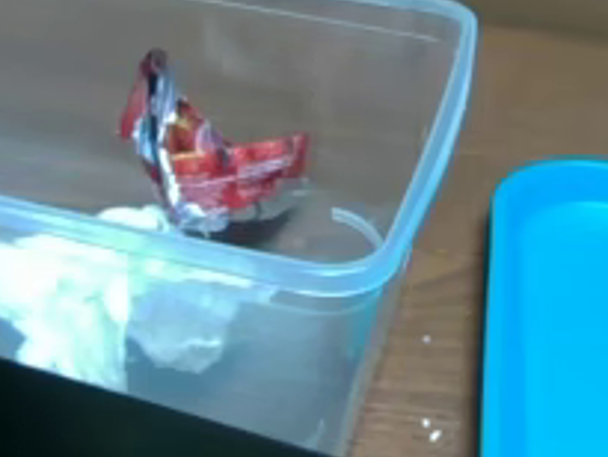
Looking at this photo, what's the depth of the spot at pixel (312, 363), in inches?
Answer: 10.4
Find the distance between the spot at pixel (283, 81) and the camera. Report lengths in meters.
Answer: 0.408
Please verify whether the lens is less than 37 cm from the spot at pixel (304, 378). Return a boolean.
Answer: true
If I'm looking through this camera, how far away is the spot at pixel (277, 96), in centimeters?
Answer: 41.3
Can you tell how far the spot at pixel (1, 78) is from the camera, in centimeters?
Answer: 44.7
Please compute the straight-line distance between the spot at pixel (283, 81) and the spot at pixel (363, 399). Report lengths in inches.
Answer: 5.7
